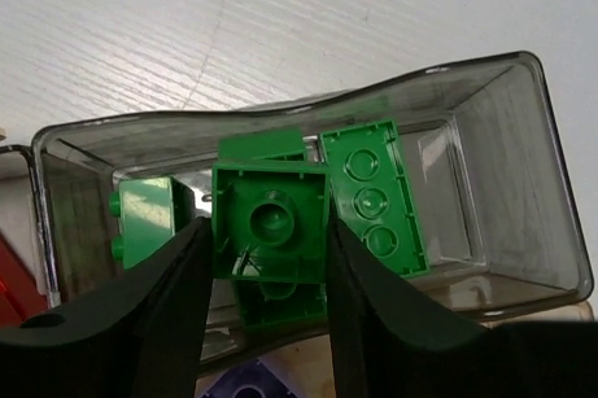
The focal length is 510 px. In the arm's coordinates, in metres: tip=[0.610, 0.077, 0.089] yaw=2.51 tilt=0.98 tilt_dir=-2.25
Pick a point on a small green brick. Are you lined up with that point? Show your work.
Small green brick: at (153, 208)
Spot straight below the gripper: (269, 230)
Offset right in the image: about -0.040 m
Offset up in the image: about 0.007 m
Image right, in the arm's axes = (cos(yaw), sin(yaw)) = (cos(2.51), sin(2.51)) = (-0.807, 0.590)
Image up, in the arm's axes = (-sin(yaw), cos(yaw)) = (-0.590, -0.807)
Move = offset right * image right + offset up * image up = -0.040 * (-0.807, 0.590) + 0.007 * (-0.590, -0.807) = (0.028, -0.029) m
Target = tip + move = (0.610, 0.077) + (0.028, -0.029) = (0.638, 0.048) m
Distance to move = sqrt(0.028^2 + (-0.029)^2) = 0.040 m
Lined up (within 0.02 m)? 0.040 >= 0.02, so no
